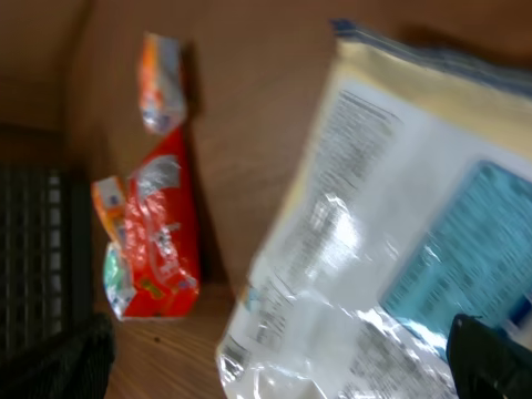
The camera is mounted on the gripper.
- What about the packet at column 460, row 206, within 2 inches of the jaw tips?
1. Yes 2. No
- 2.
